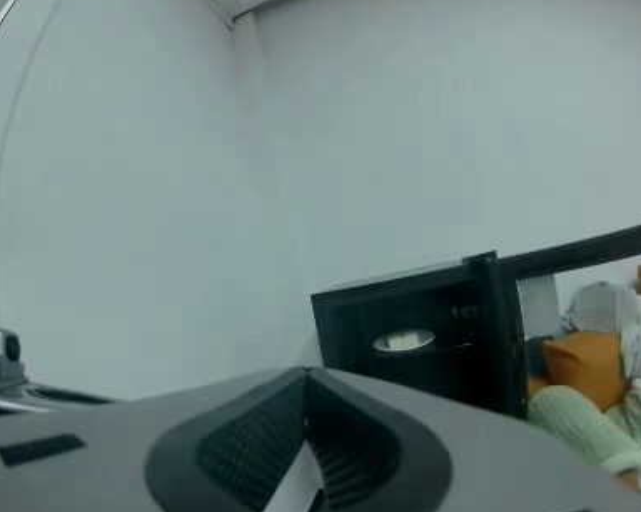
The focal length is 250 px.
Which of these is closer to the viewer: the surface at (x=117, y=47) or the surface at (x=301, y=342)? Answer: The surface at (x=117, y=47) is closer to the camera.
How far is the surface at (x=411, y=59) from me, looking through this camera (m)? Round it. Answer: Looks like 0.93 m.
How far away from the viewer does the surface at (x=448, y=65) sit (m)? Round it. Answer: Estimated at 0.88 m.
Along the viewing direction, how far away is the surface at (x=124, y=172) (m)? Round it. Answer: I'd estimate 0.52 m.
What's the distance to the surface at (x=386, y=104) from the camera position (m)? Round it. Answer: I'd estimate 0.96 m.
